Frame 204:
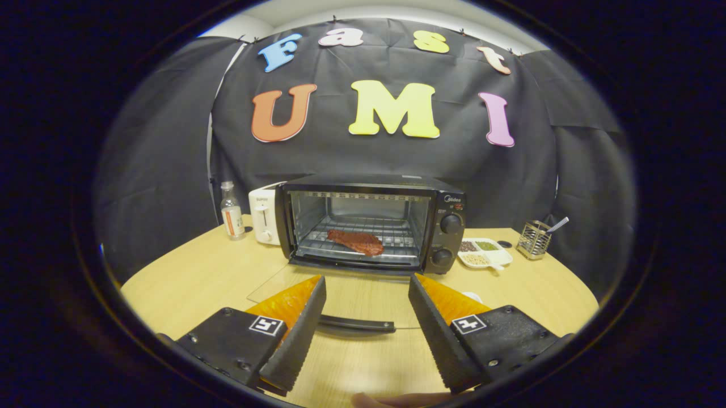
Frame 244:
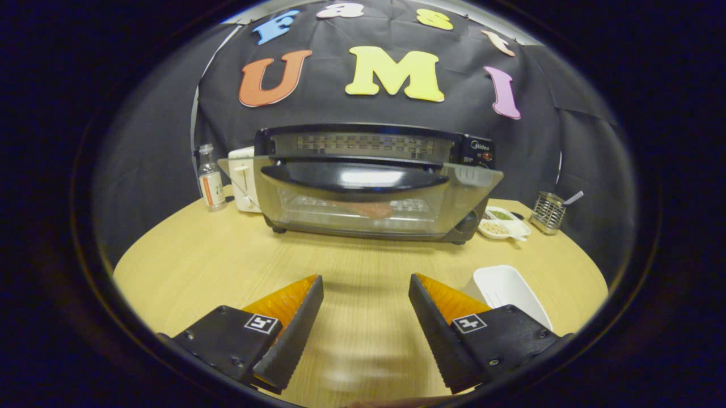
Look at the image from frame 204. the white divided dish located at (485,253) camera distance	393 mm
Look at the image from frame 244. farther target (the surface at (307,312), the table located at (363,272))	The table located at (363,272)
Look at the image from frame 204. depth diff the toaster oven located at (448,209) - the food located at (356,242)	-85 mm
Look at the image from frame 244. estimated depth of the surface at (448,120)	535 mm
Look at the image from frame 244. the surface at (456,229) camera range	248 mm
